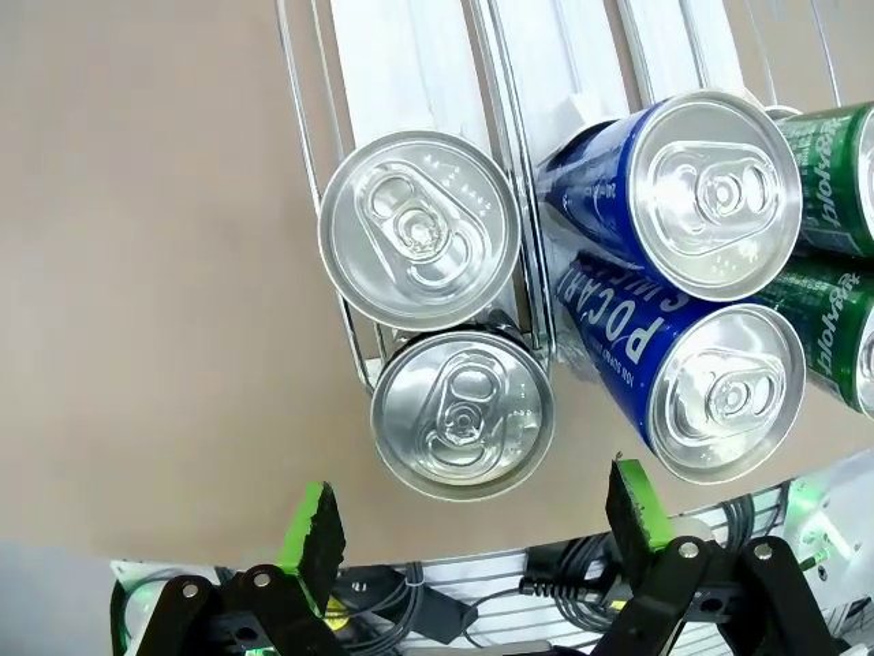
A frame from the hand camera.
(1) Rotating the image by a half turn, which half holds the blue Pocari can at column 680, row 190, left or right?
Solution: left
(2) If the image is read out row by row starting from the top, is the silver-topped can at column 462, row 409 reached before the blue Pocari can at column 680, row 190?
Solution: no
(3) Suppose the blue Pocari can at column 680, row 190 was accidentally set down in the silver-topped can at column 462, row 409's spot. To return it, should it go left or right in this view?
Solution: right
